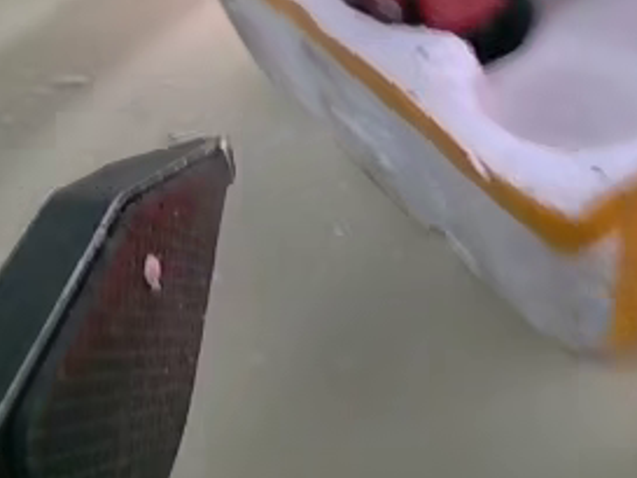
Could you estimate how far the point at (325,3) is from the camera? Roughly is fine.
Answer: 31cm.
Could you estimate how far the point at (610,22) is from the camera? Roughly is fine.
Answer: 30cm.
Could you estimate how far the point at (572,311) is from the camera? Roughly is fine.
Answer: 27cm.
Could you estimate how far the point at (304,61) is from the camera? Roughly is fine.
Answer: 35cm.
